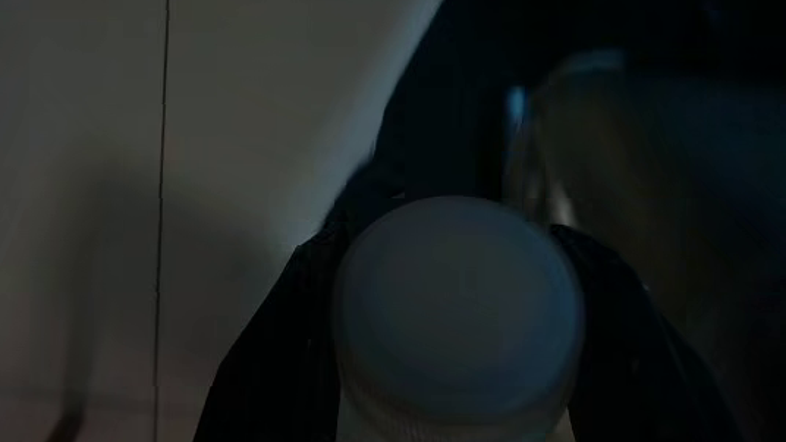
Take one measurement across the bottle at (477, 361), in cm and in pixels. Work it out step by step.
Actual size ≈ 3.2 cm
Endpoints: (338, 361), (577, 361)
Size in pixels = 577 - 338 = 239 px
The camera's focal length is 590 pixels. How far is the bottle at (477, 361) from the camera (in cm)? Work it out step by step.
Distance from the camera = focal length * actual size / size in pixels = 590 * 3.2 / 239 = 7.9 cm
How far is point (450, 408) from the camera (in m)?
0.073
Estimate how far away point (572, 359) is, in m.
0.077
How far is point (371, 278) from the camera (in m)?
0.084
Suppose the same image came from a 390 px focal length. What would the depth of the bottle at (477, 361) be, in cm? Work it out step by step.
Distance from the camera = focal length * actual size / size in pixels = 390 * 3.2 / 239 = 5.2 cm
